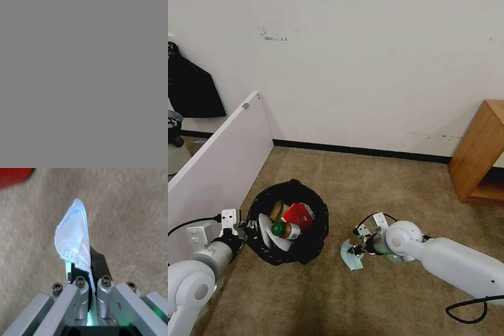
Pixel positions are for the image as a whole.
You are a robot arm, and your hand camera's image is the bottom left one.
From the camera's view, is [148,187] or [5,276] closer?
[148,187]

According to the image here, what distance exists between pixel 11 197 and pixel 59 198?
0.197 m

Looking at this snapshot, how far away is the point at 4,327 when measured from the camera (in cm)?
36.9

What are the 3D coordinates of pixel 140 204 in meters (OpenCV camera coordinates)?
(0.130, -0.082, 0.272)

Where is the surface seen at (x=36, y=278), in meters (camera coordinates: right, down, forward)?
(-0.148, 0.062, 0.341)

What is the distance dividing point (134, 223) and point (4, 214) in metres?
0.426

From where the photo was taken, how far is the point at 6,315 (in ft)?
1.215

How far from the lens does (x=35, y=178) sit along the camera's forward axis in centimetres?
35.7

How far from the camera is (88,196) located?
306 millimetres

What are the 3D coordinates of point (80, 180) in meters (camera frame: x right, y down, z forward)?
(-0.011, -0.148, 0.315)

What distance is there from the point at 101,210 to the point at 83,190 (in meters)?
0.068

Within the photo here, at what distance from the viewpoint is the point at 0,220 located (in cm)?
39.4

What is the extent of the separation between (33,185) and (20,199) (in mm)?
60

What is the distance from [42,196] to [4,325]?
355 millimetres

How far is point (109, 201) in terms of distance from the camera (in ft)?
0.956

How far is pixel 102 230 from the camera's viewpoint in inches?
11.53

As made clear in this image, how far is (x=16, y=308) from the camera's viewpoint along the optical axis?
36.0 centimetres

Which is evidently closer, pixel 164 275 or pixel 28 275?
pixel 164 275

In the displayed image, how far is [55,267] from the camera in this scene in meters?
0.325

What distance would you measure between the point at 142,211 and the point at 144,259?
83 millimetres
